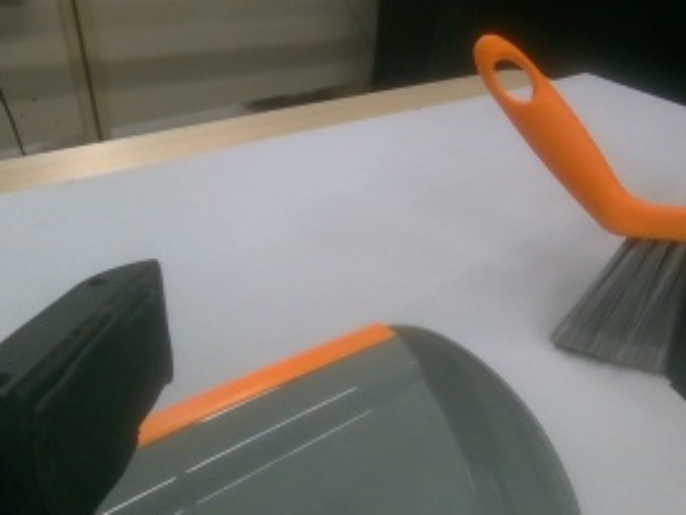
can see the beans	no
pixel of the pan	x=360, y=445
